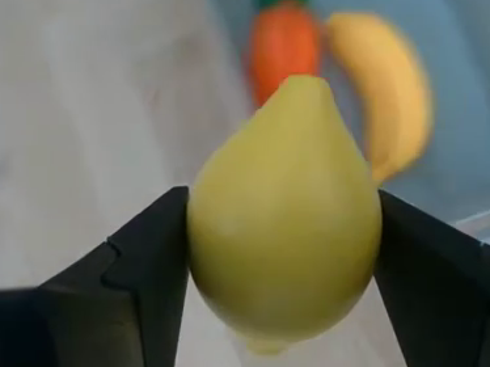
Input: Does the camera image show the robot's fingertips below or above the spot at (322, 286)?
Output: Above
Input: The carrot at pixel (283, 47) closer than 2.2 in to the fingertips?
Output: No
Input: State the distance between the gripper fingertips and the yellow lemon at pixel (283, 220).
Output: About 3.1 cm
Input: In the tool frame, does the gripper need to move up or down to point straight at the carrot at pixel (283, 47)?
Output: Up
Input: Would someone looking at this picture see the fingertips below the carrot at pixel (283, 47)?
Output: Yes
